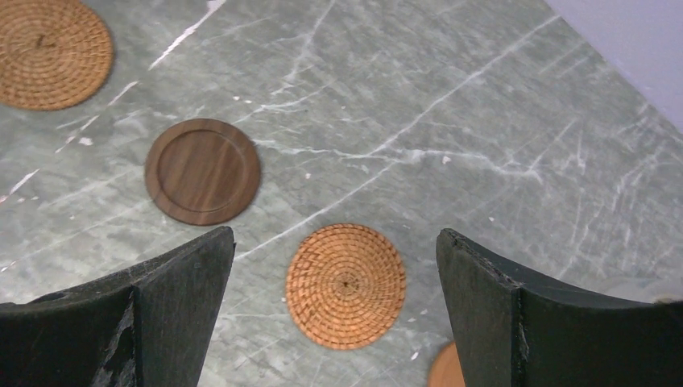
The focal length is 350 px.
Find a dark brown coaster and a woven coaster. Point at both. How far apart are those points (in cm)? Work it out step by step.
Dark brown coaster: pixel (202, 165), depth ≈ 28.7 cm
Woven coaster: pixel (345, 290), depth ≈ 30.2 cm
Offset in the image plane ≈ 15.9 cm
Depth offset = 30.2 − 28.7 = 1.5 cm
Distance = √(offset in the image plane² + depth offset²) = √(15.9² + 1.5²) = 16.0 cm
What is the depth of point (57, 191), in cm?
26.3
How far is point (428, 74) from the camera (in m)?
0.363
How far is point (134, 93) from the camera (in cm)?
28.8
